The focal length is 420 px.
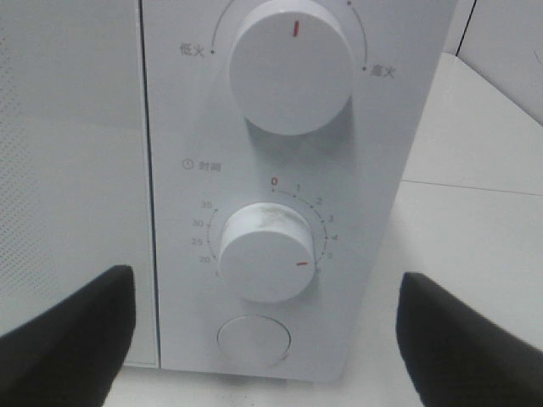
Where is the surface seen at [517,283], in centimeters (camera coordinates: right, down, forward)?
(18.7, 7.2, 32.6)

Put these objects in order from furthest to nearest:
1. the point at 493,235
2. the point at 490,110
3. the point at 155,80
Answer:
the point at 490,110 > the point at 493,235 > the point at 155,80

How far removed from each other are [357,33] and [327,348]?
145 millimetres

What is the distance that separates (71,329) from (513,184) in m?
0.494

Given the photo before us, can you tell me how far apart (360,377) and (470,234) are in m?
0.197

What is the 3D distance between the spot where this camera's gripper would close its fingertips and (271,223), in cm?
3.7

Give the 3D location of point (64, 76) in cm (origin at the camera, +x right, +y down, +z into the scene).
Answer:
(-6.8, -3.7, 14.0)

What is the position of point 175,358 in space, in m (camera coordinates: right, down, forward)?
(-0.047, 0.083, 0.209)

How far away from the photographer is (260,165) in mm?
154

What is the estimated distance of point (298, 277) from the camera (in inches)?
6.27

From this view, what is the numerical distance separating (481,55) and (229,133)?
85.1 centimetres

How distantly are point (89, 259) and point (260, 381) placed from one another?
0.113 metres

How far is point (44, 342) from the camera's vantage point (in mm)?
73

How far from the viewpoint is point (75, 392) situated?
0.257 feet

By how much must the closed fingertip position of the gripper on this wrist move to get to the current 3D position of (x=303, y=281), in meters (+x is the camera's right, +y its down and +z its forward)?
(0.012, 0.004, 0.040)

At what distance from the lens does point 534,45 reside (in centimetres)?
68.0

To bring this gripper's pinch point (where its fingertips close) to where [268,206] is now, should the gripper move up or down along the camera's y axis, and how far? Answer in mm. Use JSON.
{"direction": "up", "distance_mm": 25}

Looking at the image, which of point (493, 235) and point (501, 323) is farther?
point (493, 235)

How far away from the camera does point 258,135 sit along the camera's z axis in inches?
5.79

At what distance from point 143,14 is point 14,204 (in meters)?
0.092

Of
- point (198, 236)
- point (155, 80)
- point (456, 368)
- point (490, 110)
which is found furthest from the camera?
point (490, 110)

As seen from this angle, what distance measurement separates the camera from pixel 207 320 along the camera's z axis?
0.195m

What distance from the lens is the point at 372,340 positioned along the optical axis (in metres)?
0.263

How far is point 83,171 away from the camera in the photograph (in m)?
0.158

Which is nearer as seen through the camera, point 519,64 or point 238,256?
point 238,256

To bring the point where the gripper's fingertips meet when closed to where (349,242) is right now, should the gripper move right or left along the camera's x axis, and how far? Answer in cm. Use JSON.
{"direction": "right", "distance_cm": 3.1}
